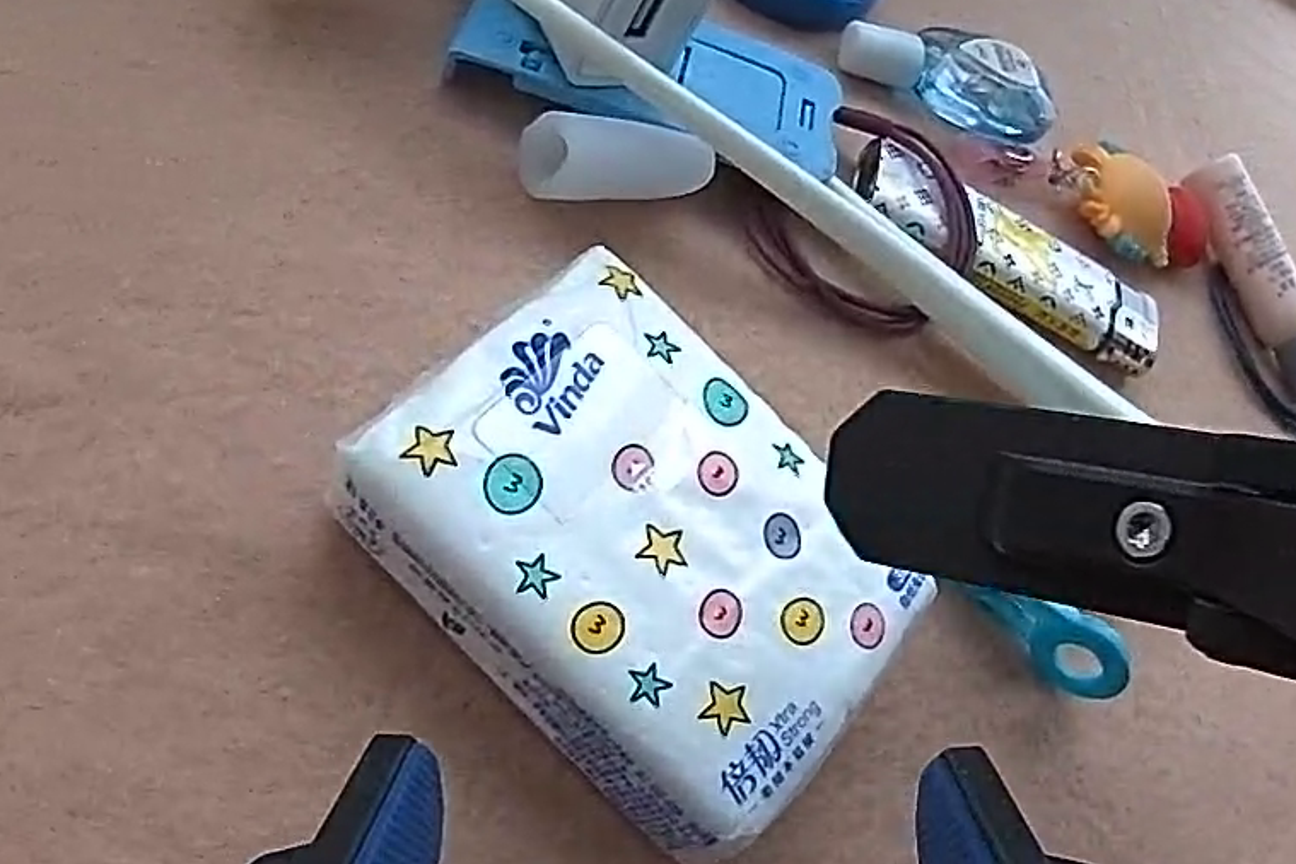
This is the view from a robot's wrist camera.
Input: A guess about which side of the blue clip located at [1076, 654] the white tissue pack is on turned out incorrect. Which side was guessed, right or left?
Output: right
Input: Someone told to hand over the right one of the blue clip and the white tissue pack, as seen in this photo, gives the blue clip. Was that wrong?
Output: no
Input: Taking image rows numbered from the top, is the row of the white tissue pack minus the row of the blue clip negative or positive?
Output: negative
